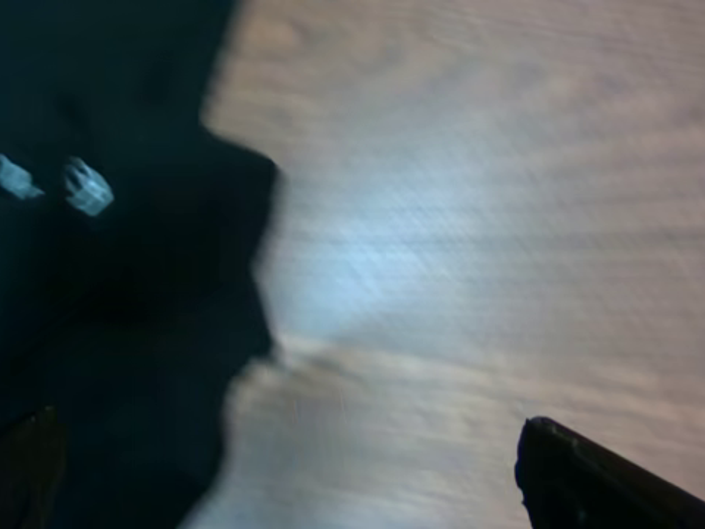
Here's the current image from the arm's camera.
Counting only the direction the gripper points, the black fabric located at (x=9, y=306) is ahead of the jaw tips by 7.8cm.
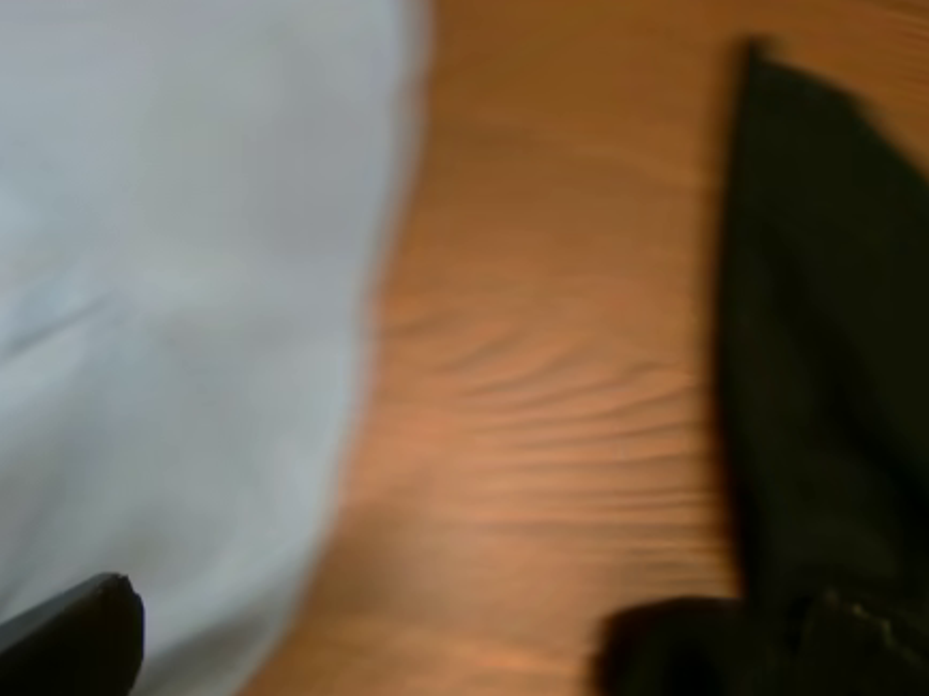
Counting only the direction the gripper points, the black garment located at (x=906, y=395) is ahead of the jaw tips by 22.1cm.
